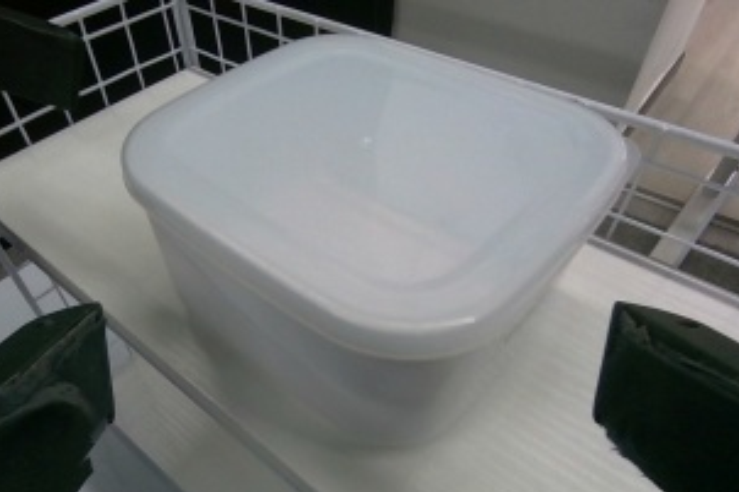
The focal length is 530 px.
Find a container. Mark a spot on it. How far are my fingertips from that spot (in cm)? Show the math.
Where the fingertips would meet: pixel (349, 324), depth ≈ 11.2 cm
Container: pixel (375, 189), depth ≈ 14.2 cm
Forward = object depth − fingertip depth = 14.2 − 11.2 = 3.0 cm
Right of the fingertips ≈ 0.9 cm
Down from the fingertips ≈ -3.4 cm
Distance = √(forward² + right² + down²) = √(3.0² + 0.9² + (-3.4)²) = 4.6 cm
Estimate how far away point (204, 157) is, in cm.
15.2
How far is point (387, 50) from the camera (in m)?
0.193
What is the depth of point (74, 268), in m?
0.216
